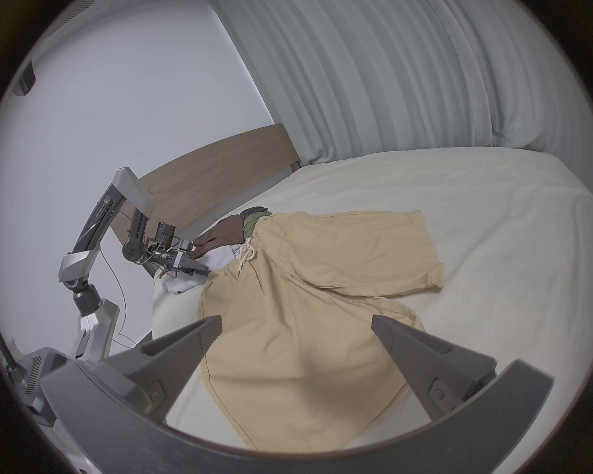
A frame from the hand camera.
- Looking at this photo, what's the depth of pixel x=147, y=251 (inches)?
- 13.9 in.
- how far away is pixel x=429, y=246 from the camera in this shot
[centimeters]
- 21.8 cm.
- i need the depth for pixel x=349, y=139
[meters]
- 1.080 m.
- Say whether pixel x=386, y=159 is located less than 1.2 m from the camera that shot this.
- Yes.
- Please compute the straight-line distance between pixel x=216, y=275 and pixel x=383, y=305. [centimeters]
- 40.2 cm.
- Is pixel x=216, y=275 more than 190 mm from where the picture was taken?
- Yes.
